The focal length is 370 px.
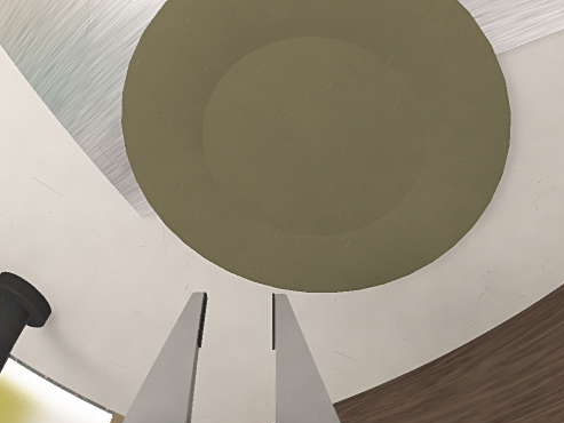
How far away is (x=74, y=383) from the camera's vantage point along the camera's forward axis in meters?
0.584

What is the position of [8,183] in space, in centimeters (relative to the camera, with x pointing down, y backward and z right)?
(-2.8, -27.7, -25.6)

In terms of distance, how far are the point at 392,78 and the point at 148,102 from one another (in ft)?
0.460

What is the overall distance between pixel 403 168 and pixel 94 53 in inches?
8.14

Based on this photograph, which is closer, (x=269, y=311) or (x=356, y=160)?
(x=356, y=160)

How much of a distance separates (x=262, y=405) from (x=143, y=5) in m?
0.507

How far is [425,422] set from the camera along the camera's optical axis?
0.518m

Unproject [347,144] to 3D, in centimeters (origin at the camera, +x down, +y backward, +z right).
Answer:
(-4.0, -21.3, 3.9)

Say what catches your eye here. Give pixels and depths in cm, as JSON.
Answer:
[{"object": "plate", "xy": [316, 117], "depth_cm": 20.5}]

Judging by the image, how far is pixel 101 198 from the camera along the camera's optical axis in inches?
10.75

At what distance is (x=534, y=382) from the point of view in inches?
15.60

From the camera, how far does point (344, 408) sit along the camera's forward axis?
0.700 meters

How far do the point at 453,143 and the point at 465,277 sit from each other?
135 mm

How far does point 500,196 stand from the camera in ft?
0.742

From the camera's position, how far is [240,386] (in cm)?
45.0

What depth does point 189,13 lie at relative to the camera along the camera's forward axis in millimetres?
166
